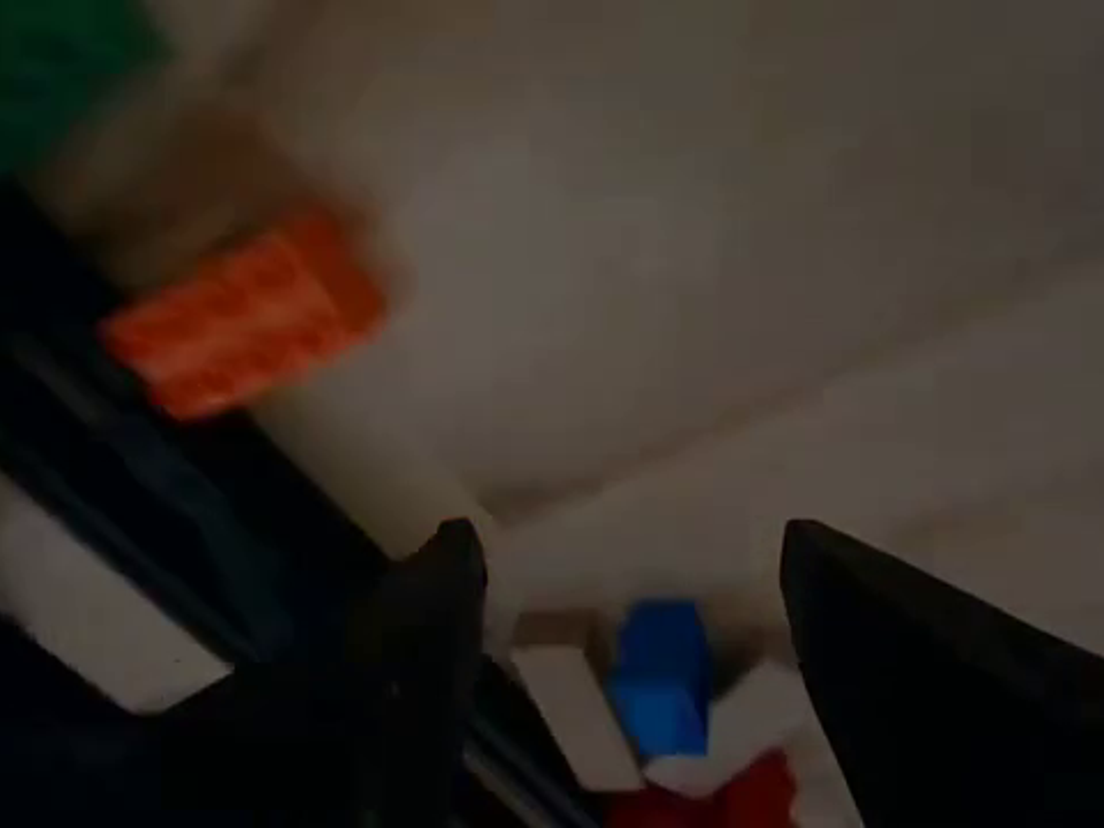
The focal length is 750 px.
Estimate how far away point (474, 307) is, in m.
0.187
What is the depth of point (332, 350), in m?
0.181
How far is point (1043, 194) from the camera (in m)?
0.148
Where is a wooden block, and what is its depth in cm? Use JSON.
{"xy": [553, 633], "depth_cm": 23.8}
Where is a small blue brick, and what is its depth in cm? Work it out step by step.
Pixel: (661, 677)
Endpoints: (660, 601), (660, 755)
Span in the image = 755 − 601 = 154 px
True span ≈ 4.5 cm
Depth = focal length × true span ÷ span in the image = 750 × 4.5 ÷ 154 = 21.9 cm
